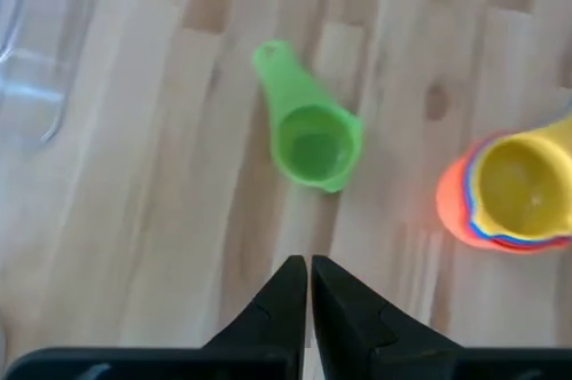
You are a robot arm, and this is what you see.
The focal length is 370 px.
tool-frame move to the green cup at (311, 137) (mm; use signs: + is right and up and forward): (18, 6, 216)
